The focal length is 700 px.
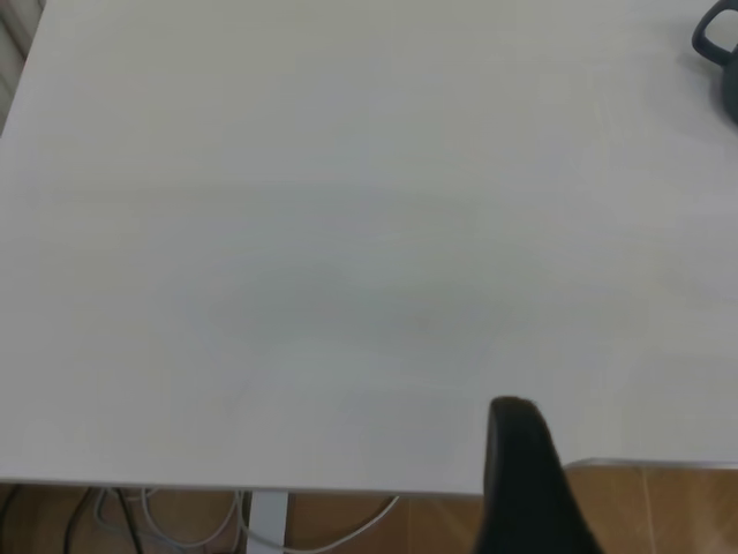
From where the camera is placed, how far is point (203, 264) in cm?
54.9

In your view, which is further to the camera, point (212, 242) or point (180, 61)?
point (180, 61)

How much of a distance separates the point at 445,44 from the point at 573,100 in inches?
4.94

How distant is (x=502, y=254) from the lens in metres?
0.545

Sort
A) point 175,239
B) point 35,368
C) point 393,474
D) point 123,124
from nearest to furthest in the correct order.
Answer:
point 393,474 → point 35,368 → point 175,239 → point 123,124

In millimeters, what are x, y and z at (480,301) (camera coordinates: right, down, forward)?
(77, 12, 528)

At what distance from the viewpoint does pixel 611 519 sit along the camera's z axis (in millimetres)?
1520

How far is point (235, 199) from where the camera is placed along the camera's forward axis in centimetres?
57.4

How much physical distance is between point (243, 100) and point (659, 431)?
1.390 feet

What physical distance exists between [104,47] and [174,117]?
4.31 inches

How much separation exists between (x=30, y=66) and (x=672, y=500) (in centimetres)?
145.6

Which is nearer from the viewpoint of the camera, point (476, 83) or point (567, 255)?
point (567, 255)

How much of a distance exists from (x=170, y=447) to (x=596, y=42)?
49.2 centimetres

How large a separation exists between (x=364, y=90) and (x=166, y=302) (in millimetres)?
250

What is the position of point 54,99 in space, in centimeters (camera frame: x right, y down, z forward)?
(-28.1, -16.2, 62.3)

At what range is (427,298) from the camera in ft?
1.743

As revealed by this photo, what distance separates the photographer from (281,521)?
1571 millimetres

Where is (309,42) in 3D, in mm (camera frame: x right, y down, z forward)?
(-61, -221, 644)

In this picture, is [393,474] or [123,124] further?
[123,124]

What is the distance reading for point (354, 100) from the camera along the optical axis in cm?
61.3

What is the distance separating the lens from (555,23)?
2.113ft

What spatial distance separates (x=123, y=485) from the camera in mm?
483

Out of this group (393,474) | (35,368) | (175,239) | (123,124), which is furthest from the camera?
(123,124)
